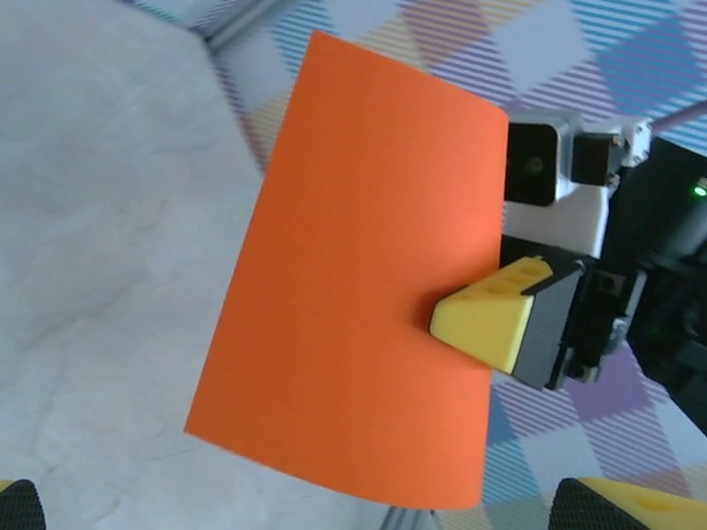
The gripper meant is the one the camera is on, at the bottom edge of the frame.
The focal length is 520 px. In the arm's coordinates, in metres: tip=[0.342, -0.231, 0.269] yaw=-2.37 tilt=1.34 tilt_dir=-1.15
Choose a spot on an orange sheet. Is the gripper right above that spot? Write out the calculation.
Orange sheet: pixel (328, 385)
Where the gripper would land: left of the image
Gap right in the image ≈ 0.082 m
Gap up in the image ≈ 0.080 m
Image right, in the arm's axes = (cos(yaw), sin(yaw)) = (cos(-2.37), sin(-2.37)) = (-0.717, -0.697)
Image up, in the arm's axes = (-sin(yaw), cos(yaw)) = (0.697, -0.717)
Move = gap right × image right + gap up × image up = 0.082 × (-0.717, -0.697) + 0.080 × (0.697, -0.717) = (-0.003, -0.115) m
Target = tip + move = (0.342, -0.231) + (-0.003, -0.115) = (0.339, -0.346) m
Distance to move = √((-0.003)² + (-0.115)²) = 0.115 m
Lined up (within 0.02 m)? 0.115 ≥ 0.02, so no
